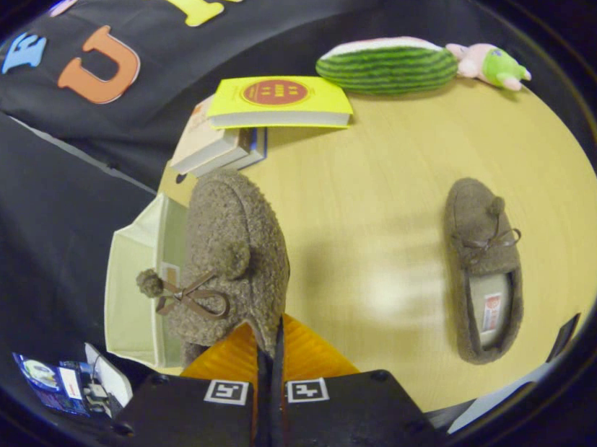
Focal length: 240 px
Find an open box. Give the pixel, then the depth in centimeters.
column 135, row 290, 36 centimetres
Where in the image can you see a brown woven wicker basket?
not visible
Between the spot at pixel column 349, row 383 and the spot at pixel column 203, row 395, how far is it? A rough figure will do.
around 5 centimetres
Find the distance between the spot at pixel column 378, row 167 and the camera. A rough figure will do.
around 35 centimetres
